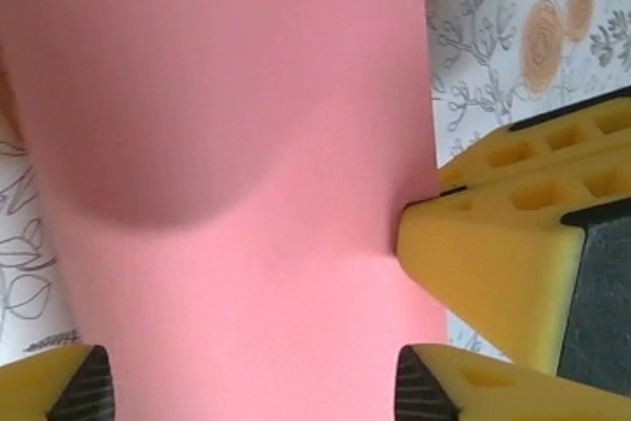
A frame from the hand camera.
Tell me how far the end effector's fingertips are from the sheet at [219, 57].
Something like 50 mm.
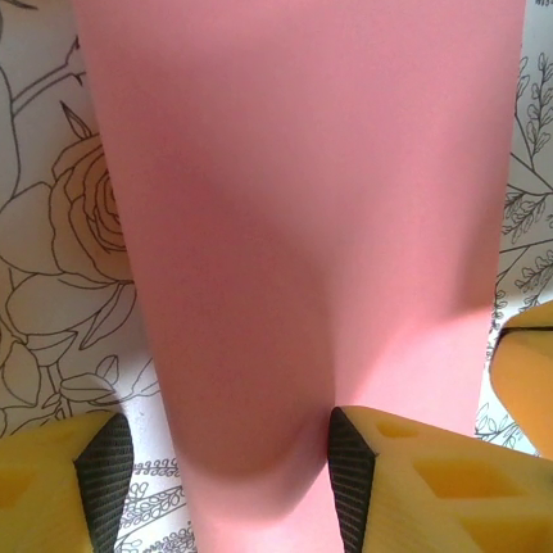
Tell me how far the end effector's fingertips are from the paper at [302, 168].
Something like 50 mm.
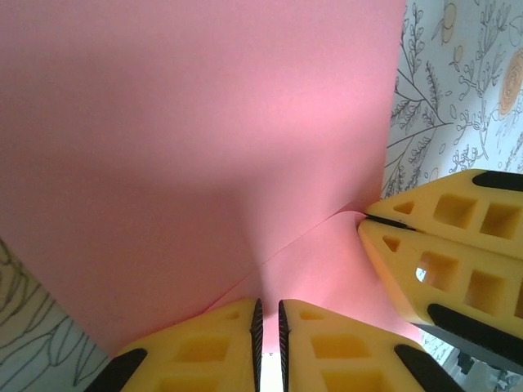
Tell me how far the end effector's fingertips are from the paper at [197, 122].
Something like 59 mm.
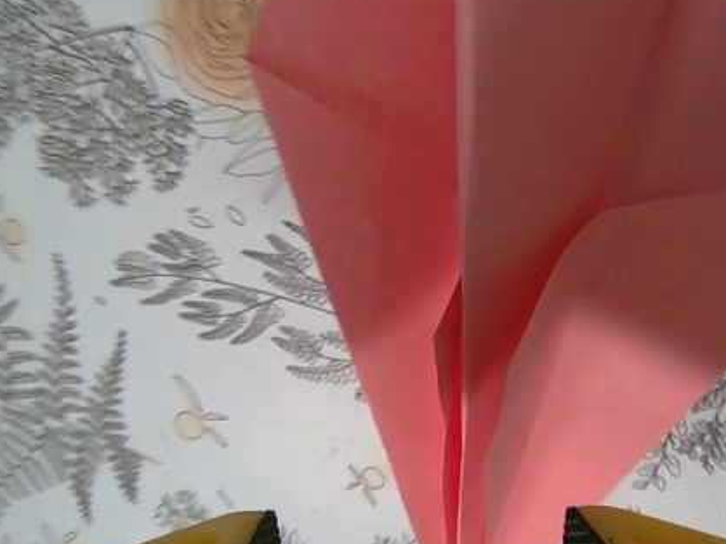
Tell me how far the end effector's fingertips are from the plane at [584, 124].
Something like 69 mm.
